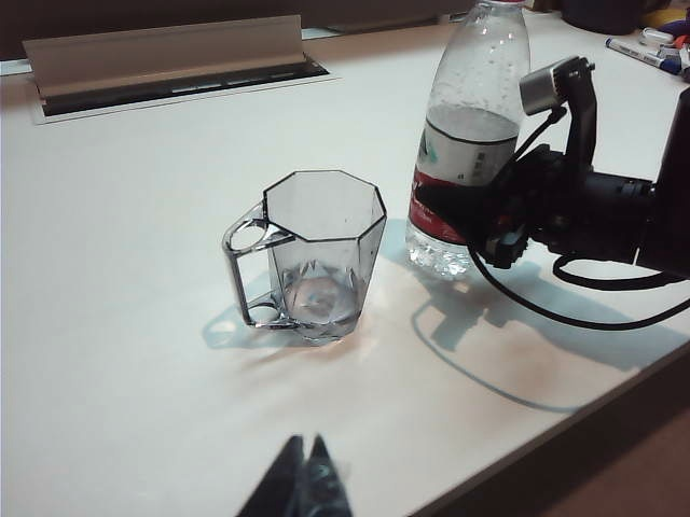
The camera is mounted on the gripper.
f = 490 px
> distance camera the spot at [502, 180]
12.9 inches
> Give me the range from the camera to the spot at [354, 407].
12.6 inches
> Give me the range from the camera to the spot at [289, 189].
12.9 inches
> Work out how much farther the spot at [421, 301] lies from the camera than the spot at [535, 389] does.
2.2 inches
